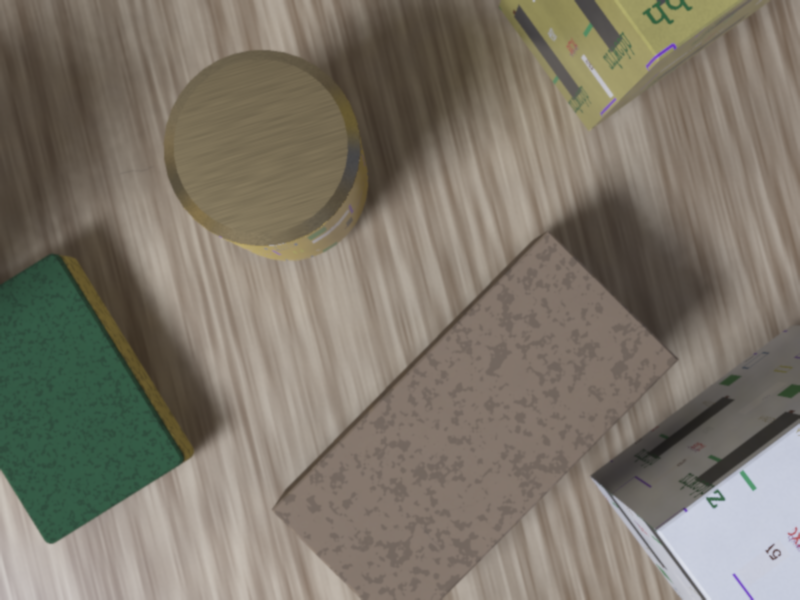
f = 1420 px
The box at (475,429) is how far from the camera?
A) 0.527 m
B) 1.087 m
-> A
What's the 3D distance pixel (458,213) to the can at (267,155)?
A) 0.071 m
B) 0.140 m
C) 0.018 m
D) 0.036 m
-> B
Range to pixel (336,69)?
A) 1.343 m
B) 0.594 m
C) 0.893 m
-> B
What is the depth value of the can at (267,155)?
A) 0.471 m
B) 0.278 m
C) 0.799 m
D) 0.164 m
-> A
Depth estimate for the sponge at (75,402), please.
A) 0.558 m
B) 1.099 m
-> A
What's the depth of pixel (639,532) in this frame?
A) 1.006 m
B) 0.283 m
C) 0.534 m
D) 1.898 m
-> C
